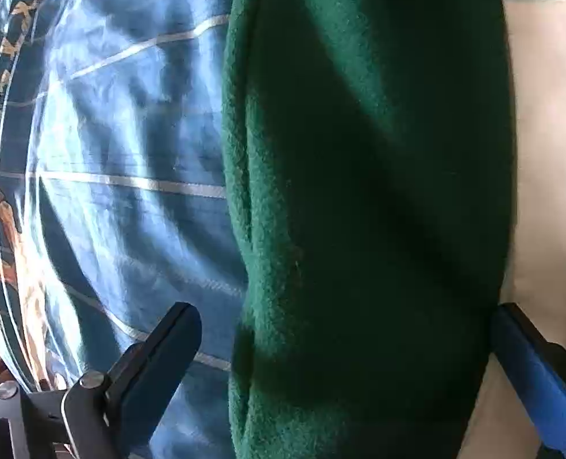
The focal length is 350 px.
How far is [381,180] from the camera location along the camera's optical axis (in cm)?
9.4

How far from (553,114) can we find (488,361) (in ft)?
0.276

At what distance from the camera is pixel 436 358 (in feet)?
0.306

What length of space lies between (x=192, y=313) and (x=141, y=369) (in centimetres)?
3.1

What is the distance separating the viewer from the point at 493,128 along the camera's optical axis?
8.9cm

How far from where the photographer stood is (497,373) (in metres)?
0.096

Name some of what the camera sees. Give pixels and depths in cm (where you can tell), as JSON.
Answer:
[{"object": "green jacket", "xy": [399, 156], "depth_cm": 9.0}, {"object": "bed", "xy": [122, 133]}]

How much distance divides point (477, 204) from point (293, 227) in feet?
0.176

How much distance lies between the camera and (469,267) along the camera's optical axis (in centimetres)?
9.2

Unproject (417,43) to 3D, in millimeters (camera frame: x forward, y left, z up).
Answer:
(89, -39, 56)

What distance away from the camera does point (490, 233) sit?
91mm

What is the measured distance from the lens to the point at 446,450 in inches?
3.83

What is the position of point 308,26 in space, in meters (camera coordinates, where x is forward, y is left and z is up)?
(0.096, -0.006, 0.063)

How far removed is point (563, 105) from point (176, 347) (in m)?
0.141

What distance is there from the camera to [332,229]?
0.094 meters
